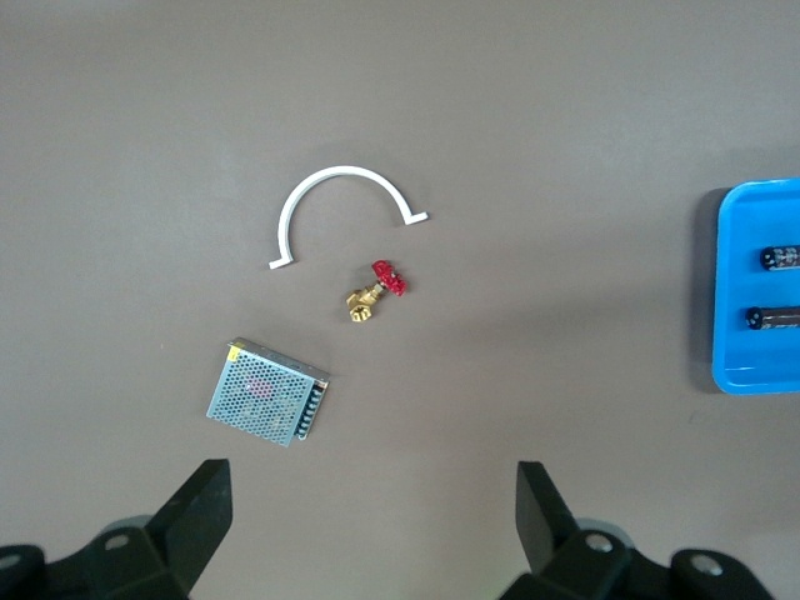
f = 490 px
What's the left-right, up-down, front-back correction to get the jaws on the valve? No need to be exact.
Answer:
4 cm to the left / 3 cm up / 43 cm forward
